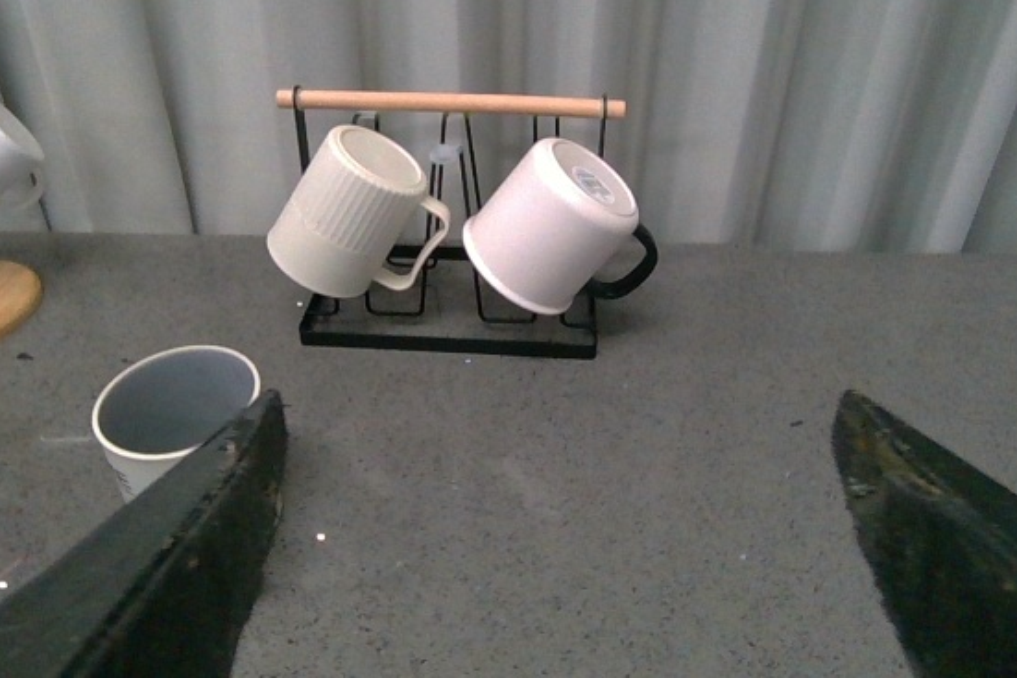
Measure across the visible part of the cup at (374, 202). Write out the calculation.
True size: about 11.6 cm
Edges: (318, 293), (406, 152)
Size in pixels = sqrt((406 - 318)^2 + (293 - 152)^2) = 166 px
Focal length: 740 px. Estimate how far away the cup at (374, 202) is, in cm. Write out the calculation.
Depth = focal length * true size / size in pixels = 740 * 11.6 / 166 = 51.7 cm
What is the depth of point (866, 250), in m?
0.725
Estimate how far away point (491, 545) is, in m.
0.410
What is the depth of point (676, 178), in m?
0.704
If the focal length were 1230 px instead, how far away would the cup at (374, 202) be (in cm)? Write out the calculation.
Depth = focal length * true size / size in pixels = 1230 * 11.6 / 166 = 86.0 cm
